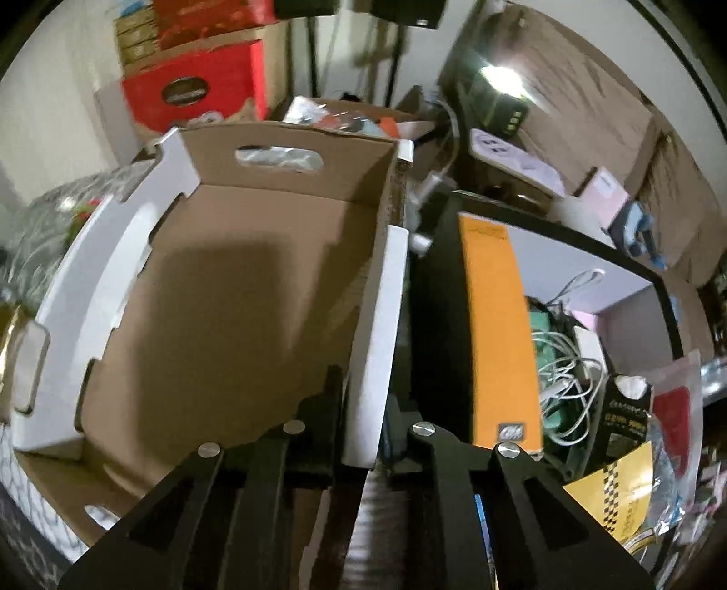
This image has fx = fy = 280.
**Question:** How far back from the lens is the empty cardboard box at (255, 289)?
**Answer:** Approximately 15.7 cm

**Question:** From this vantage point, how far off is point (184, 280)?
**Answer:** Approximately 15.2 cm

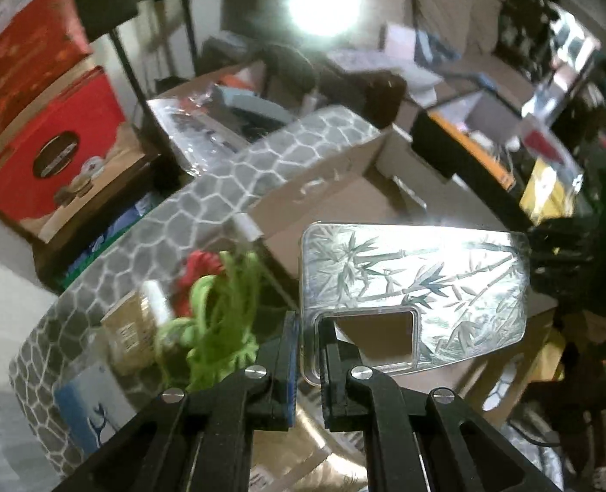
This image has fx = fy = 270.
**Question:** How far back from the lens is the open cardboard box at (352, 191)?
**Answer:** Approximately 26.9 cm

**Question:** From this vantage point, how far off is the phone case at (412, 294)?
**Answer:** Approximately 11.5 cm

